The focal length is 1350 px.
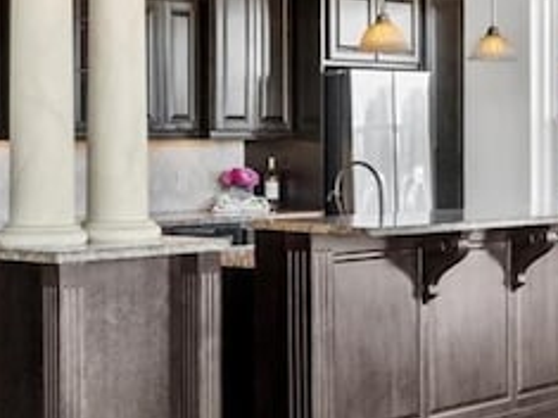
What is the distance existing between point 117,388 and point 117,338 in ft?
0.47

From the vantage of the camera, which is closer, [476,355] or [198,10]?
[476,355]

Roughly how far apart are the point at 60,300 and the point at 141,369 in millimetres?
391

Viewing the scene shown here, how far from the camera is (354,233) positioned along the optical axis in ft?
15.8

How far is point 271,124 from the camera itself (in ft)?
26.4

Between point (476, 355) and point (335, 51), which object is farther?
point (335, 51)

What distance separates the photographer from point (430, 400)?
548cm

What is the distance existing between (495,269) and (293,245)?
3.99ft

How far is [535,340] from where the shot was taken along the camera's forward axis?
607 centimetres

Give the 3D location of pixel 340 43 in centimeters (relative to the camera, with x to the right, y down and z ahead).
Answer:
(37, -100, 812)

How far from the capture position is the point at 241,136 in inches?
312

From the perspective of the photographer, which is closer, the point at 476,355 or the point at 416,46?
the point at 476,355

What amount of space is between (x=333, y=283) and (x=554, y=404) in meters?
1.66

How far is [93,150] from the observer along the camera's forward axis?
4.06 meters

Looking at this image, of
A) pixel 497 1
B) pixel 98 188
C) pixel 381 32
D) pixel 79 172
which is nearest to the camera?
pixel 98 188

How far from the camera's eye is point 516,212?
588 centimetres

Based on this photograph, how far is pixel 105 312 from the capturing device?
3821 mm

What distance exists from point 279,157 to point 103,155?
171 inches

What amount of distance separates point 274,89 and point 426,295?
292 centimetres

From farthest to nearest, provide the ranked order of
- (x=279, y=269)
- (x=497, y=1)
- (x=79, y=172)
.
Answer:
1. (x=497, y=1)
2. (x=79, y=172)
3. (x=279, y=269)

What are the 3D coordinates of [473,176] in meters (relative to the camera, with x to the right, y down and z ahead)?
(1.30, -0.22, 9.13)

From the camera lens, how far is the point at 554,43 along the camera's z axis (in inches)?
348

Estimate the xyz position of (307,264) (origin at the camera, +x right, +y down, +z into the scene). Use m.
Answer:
(0.10, 0.20, 4.93)
